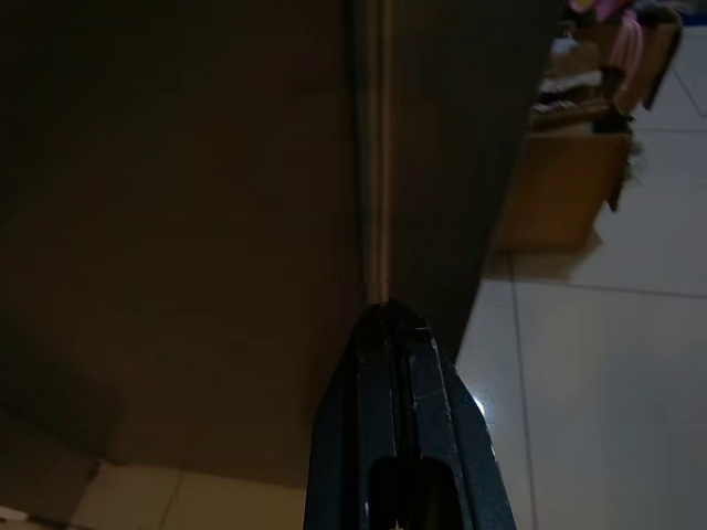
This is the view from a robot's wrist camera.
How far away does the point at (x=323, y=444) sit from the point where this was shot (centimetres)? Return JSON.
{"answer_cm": 7.3}
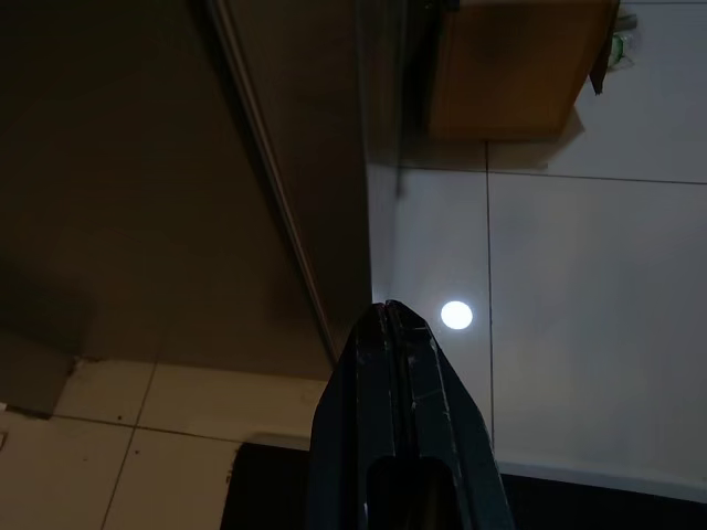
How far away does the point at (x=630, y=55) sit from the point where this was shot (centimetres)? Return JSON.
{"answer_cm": 107.4}
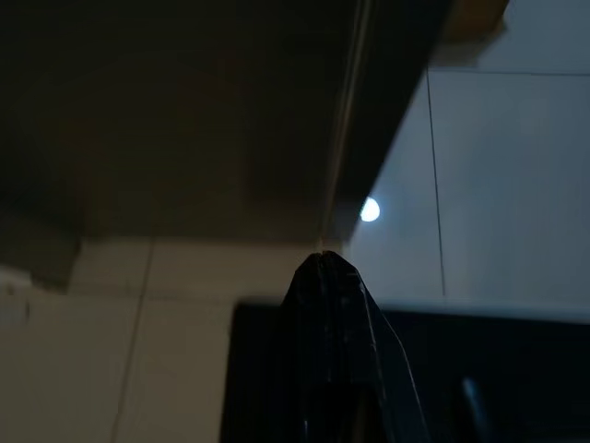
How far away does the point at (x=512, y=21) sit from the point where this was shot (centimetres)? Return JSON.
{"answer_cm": 94.5}
